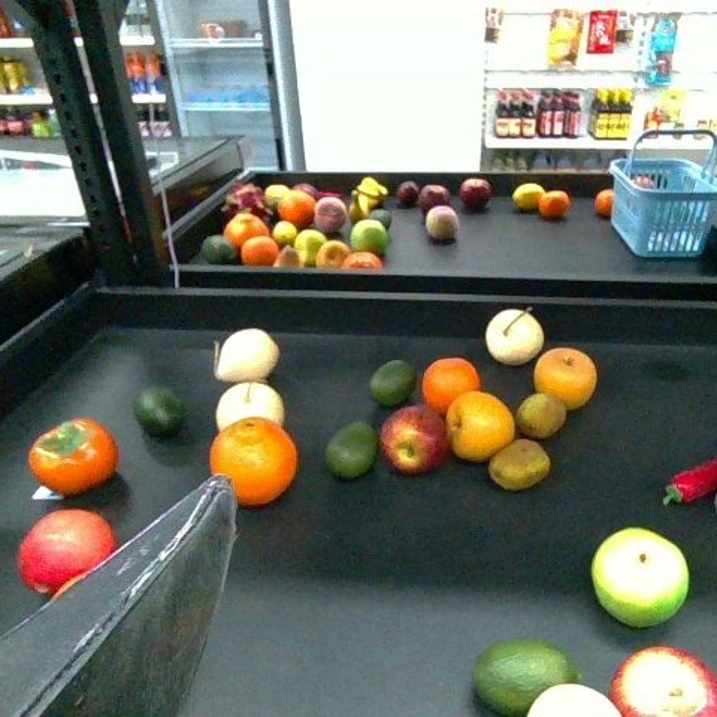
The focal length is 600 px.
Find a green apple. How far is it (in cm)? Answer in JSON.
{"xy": [640, 575], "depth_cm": 52.4}
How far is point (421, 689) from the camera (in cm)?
49.7
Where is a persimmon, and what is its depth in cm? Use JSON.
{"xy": [73, 453], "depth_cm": 67.1}
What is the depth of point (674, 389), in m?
0.886
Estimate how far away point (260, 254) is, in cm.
127.0
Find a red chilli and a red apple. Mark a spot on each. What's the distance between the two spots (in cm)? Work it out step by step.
Red chilli: pixel (699, 475), depth ~ 67.9 cm
Red apple: pixel (416, 439), depth ~ 69.8 cm
Gap across the image ~ 32.8 cm
Depth gap = 69.8 - 67.9 = 1.9 cm
Total distance = sqrt(gap across the image**2 + depth gap**2) = sqrt(32.8**2 + 1.9**2) = 32.9 cm
